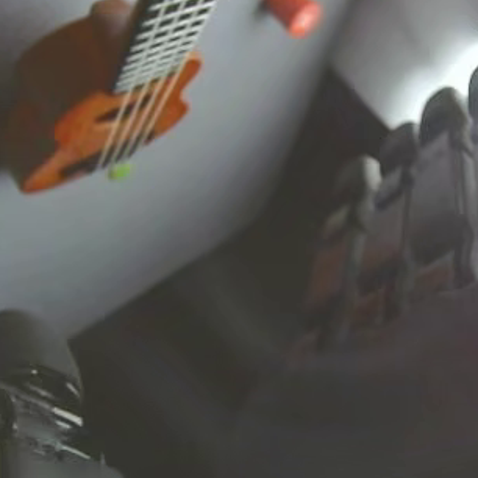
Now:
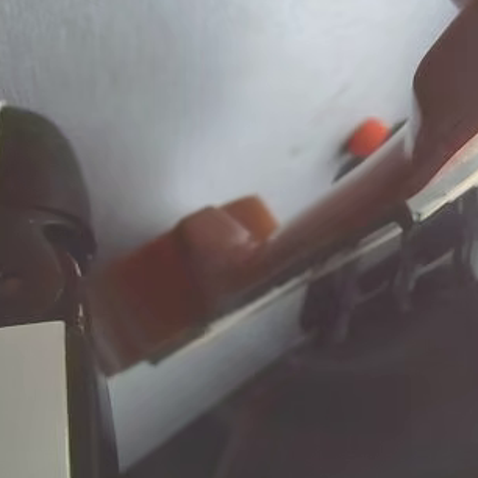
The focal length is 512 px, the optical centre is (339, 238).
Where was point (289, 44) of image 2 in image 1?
out of view
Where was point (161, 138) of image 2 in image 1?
out of view
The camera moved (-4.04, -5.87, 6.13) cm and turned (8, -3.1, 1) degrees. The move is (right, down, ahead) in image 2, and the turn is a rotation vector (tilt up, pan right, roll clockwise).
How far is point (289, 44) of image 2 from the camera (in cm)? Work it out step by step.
Same point in image 1: out of view, so can't triangulate
Depth by eye ≈ 22.4 cm
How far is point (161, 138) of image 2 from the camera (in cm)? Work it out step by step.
Same point in image 1: out of view, so can't triangulate
Depth by eye ≈ 21.1 cm
